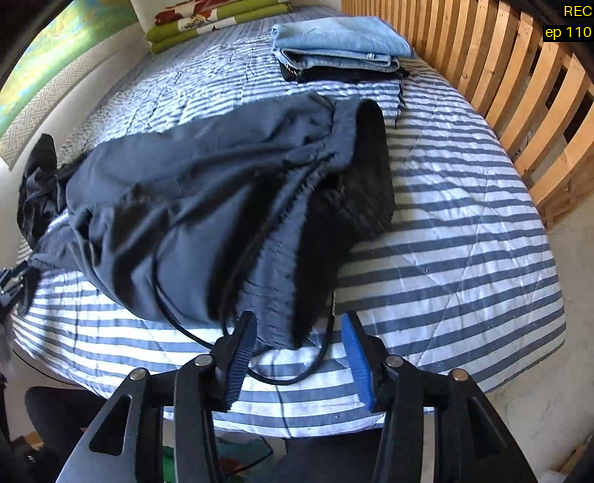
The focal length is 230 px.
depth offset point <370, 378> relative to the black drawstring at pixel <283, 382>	-0.102 meters.
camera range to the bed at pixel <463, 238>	0.185 meters.
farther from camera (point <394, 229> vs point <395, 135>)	Point <395, 135>.
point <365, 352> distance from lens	0.077 meters.
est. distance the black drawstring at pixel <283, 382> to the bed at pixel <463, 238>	0.215 meters.
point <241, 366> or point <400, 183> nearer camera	Point <241, 366>.
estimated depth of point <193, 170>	0.220 meters.
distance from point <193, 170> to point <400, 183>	0.220 meters.
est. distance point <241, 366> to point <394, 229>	0.175 meters.
